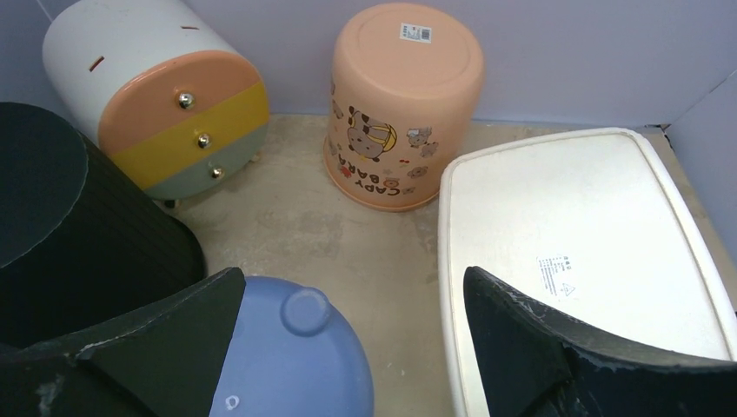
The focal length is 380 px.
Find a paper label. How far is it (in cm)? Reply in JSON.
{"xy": [413, 32], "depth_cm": 50.4}
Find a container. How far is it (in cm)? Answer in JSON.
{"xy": [408, 60], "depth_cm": 47.6}
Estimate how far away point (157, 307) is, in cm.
9.8
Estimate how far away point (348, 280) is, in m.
0.583
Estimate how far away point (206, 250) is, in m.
0.580
